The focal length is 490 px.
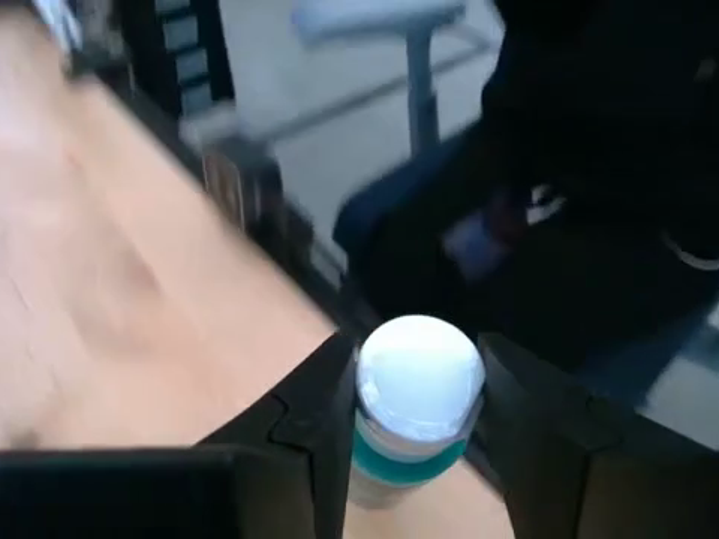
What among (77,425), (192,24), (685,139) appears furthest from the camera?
(192,24)

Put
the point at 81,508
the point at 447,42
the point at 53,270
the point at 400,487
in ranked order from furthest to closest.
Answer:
1. the point at 447,42
2. the point at 53,270
3. the point at 400,487
4. the point at 81,508

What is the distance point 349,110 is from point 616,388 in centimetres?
160.7

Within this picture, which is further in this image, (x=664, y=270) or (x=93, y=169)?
(x=664, y=270)

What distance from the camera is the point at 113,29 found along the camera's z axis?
22.58 inches

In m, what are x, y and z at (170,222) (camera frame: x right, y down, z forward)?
(-0.122, -0.030, 0.315)

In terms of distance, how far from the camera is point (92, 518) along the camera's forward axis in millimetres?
36

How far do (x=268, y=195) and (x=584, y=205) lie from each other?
388mm

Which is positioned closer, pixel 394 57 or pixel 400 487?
pixel 400 487

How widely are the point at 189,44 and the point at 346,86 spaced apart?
1.486 m

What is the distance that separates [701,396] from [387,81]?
5.289 ft

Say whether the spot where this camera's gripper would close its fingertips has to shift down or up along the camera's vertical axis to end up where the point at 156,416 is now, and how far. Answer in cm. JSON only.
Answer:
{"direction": "down", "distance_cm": 5.0}

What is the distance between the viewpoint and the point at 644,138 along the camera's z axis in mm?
437

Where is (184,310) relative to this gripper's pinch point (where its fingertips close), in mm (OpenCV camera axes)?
(-110, 3, 162)

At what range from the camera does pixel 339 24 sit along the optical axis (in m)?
0.664

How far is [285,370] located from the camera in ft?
0.817

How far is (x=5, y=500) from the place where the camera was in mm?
36

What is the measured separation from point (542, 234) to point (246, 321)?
1.292 ft

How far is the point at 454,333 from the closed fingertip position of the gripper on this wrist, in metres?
0.010

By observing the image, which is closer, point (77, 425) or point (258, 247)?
point (77, 425)

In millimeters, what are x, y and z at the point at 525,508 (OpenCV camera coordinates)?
(27, 39, 77)

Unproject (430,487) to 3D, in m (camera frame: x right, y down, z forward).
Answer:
(0.032, 0.097, 0.213)

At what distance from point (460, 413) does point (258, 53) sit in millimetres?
2381

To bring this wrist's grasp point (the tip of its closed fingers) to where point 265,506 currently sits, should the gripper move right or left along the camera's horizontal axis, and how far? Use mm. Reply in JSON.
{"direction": "left", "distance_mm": 22}

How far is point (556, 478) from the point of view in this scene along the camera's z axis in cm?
6.6

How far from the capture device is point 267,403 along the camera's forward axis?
7.2cm

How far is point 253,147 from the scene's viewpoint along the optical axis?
11.01 inches
